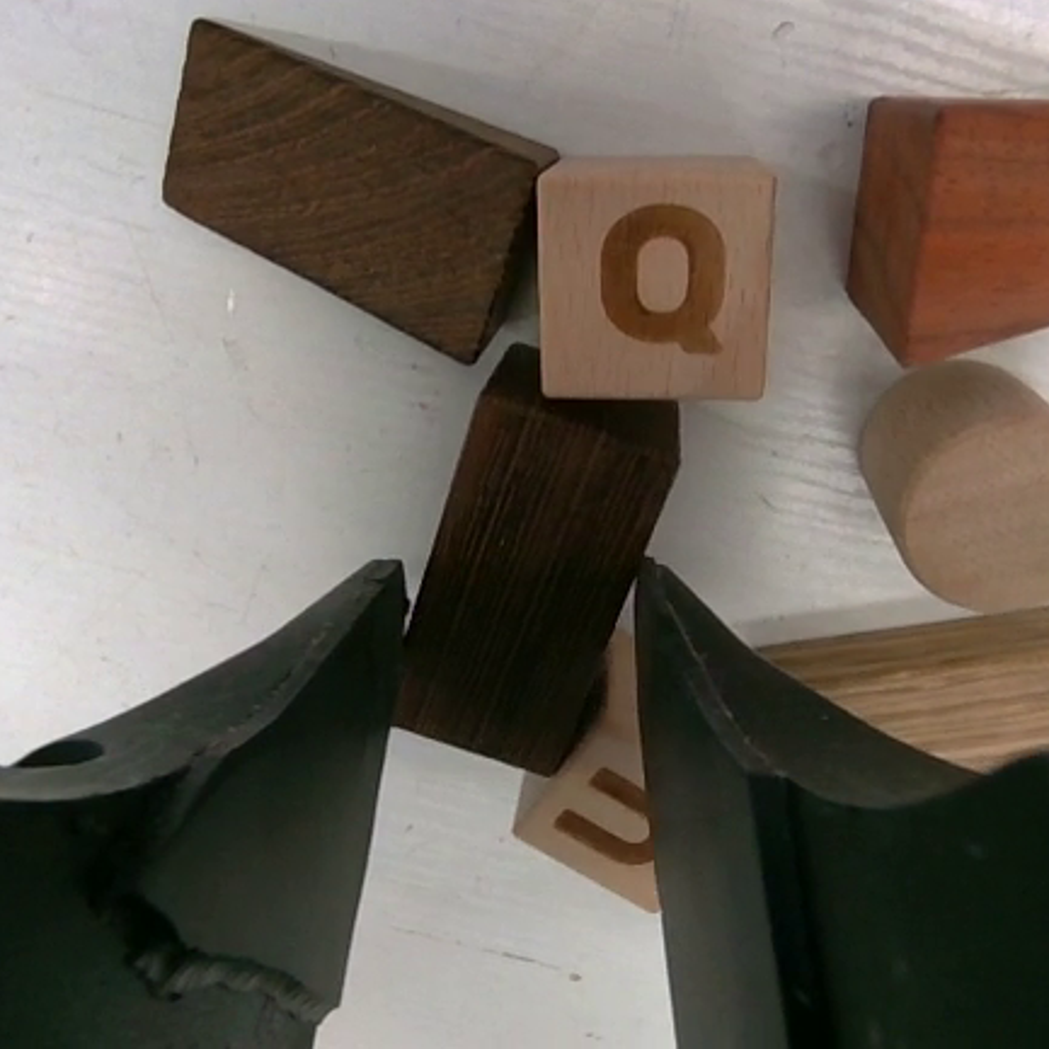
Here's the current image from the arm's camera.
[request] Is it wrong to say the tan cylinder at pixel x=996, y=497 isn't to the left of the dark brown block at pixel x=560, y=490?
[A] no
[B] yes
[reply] A
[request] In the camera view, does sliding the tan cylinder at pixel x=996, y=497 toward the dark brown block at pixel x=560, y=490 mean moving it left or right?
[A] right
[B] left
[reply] B
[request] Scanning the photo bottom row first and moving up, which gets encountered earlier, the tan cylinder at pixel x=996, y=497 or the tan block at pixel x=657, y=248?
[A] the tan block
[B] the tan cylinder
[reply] B
